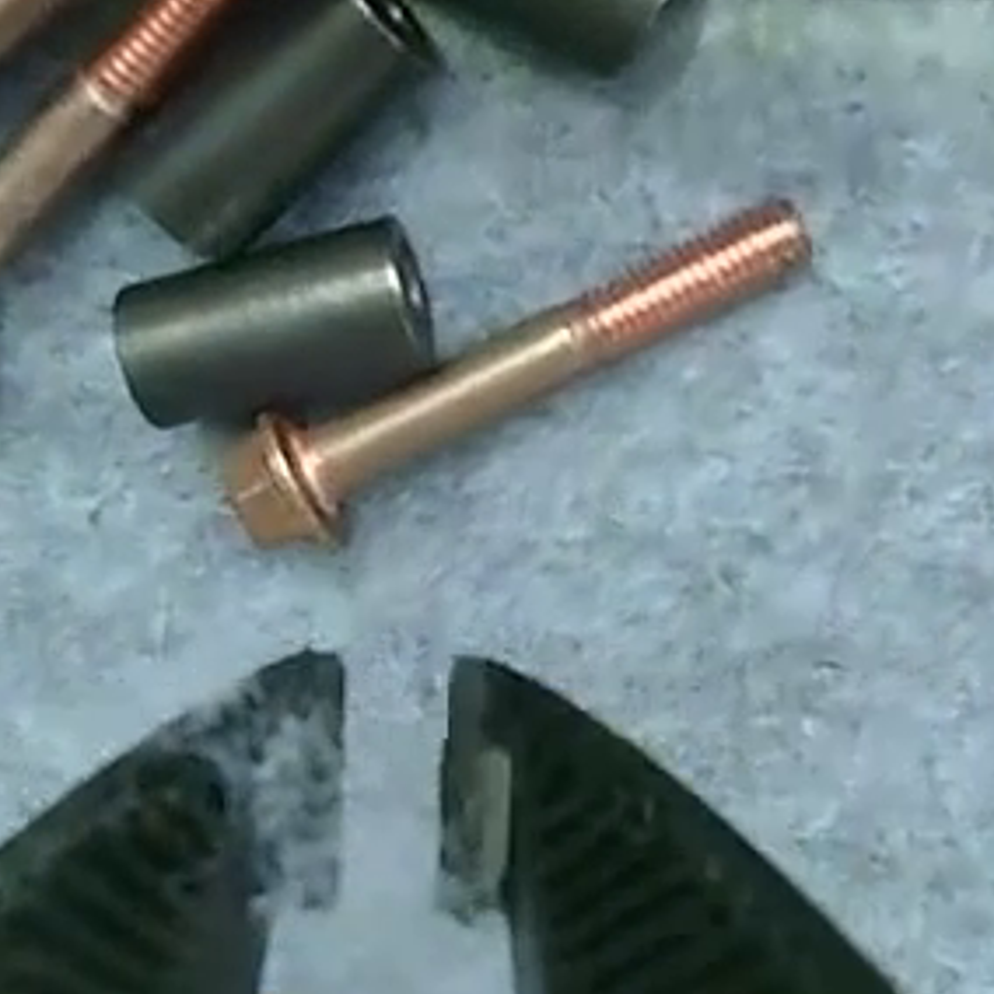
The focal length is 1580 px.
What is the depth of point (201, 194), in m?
0.17
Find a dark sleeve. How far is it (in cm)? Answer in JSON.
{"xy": [278, 323], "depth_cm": 17.7}
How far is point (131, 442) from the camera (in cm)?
20.0
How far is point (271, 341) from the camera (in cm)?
17.8
